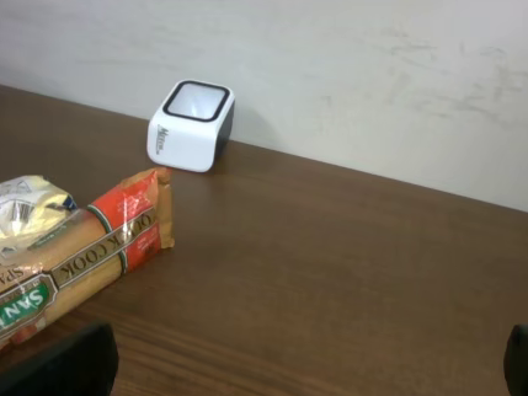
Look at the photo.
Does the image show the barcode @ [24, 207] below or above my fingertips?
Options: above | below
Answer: above
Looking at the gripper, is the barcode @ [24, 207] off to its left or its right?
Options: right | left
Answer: left
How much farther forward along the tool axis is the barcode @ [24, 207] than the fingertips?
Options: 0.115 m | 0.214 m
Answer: 0.214 m
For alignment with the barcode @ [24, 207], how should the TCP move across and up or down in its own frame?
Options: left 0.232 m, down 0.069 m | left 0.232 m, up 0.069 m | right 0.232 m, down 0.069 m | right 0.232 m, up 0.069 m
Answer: left 0.232 m, down 0.069 m
